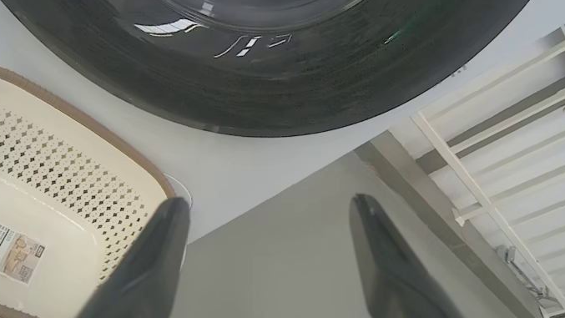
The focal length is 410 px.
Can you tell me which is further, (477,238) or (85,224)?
(477,238)

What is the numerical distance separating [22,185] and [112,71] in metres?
0.232

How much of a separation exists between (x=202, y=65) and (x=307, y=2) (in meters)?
0.113

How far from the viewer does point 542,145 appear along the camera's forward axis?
142.9 centimetres

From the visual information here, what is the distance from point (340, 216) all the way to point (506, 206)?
91.8 centimetres

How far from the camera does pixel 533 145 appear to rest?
1449 mm

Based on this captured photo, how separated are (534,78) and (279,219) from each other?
99.9cm

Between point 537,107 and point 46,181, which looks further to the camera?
point 537,107

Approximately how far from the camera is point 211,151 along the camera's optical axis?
1.583ft

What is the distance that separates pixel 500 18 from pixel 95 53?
0.335 metres

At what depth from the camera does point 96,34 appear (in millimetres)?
343

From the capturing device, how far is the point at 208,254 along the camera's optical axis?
0.678 meters

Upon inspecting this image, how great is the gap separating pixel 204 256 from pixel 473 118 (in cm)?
117.2

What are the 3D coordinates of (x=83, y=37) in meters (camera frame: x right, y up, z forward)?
(-0.174, 0.106, 0.341)

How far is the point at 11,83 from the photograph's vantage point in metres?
0.401

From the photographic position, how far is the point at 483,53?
0.384m

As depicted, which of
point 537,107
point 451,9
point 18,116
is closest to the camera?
point 451,9

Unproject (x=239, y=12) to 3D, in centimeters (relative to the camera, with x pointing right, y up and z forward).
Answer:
(-4.1, 13.6, 37.2)

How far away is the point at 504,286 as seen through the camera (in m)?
1.705

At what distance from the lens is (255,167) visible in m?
0.496

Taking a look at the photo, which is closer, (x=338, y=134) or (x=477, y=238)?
(x=338, y=134)

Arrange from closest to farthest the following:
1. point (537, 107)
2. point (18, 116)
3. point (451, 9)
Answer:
point (451, 9) < point (18, 116) < point (537, 107)

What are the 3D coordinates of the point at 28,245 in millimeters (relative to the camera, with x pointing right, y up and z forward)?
(-291, -100, 454)
